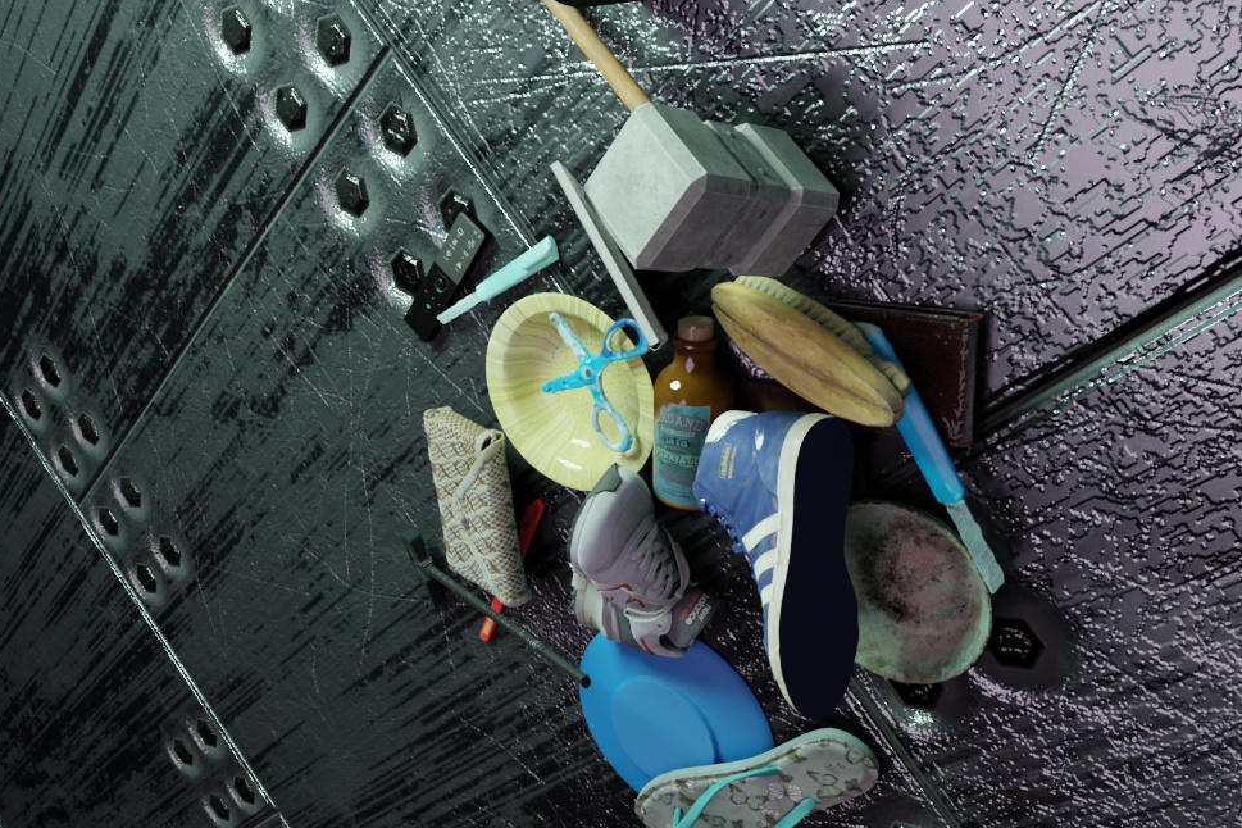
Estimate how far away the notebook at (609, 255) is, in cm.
89.2
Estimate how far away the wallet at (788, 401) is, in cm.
93.1
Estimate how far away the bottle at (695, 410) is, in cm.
96.3
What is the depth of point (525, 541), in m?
1.20
